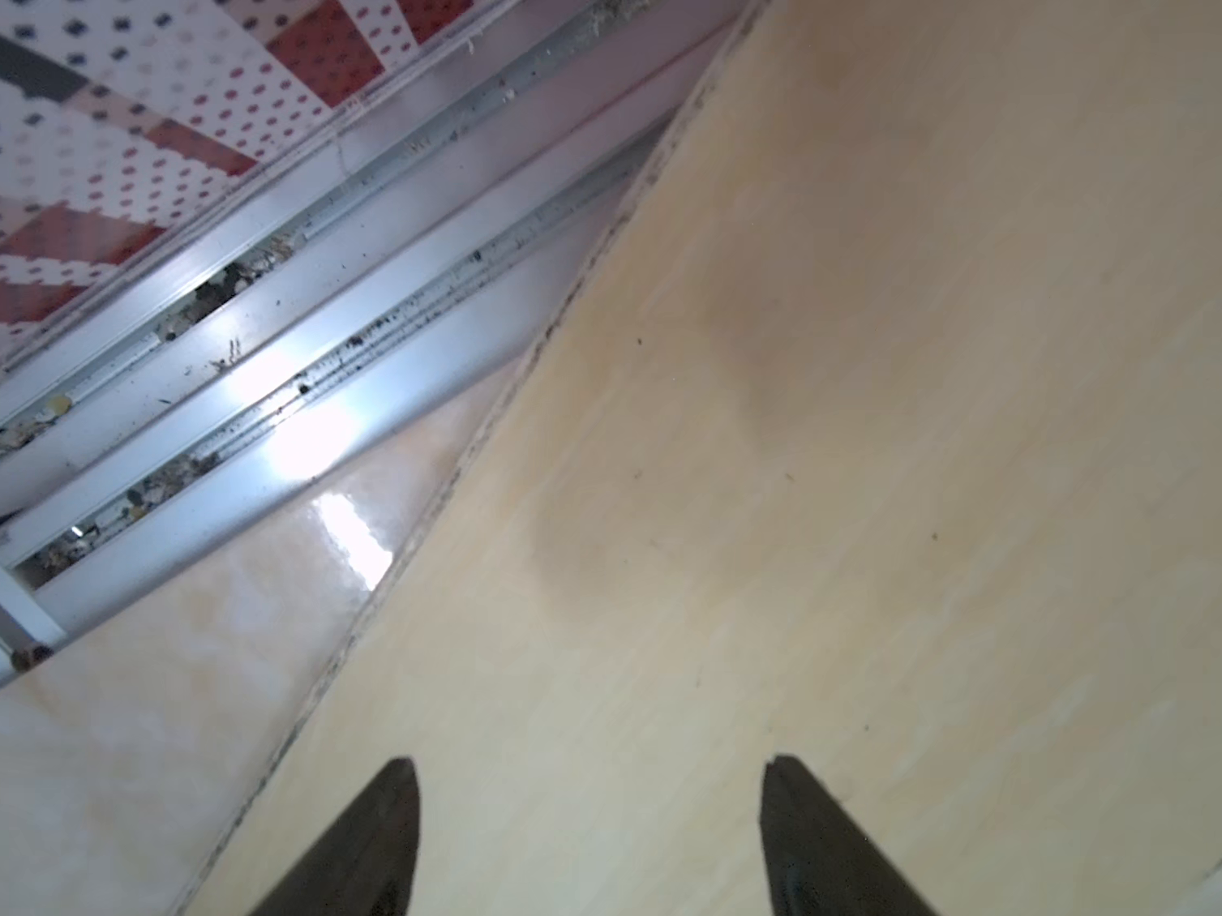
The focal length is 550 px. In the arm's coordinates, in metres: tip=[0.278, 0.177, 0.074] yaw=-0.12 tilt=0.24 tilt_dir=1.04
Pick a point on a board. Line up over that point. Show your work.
Board: pixel (901, 498)
Spot straight below the gripper: (566, 615)
Error right in the image ≈ 0.093 m
Error up in the image ≈ 0.030 m
Image right, in the arm's axes = (cos(yaw), sin(yaw)) = (cos(-0.12), sin(-0.12)) = (0.993, -0.120)
Image up, in the arm's axes = (-sin(yaw), cos(yaw)) = (0.120, 0.993)
Move = error right × image right + error up × image up = 0.093 × (0.993, -0.120) + 0.030 × (0.120, 0.993) = (0.096, 0.019) m
Target = tip + move = (0.278, 0.177) + (0.096, 0.019) = (0.374, 0.196) m
Distance to move = √(0.096² + 0.019²) = 0.098 m
Lined up before the move (within 0.02 m)? 0.098 ≥ 0.02, so no
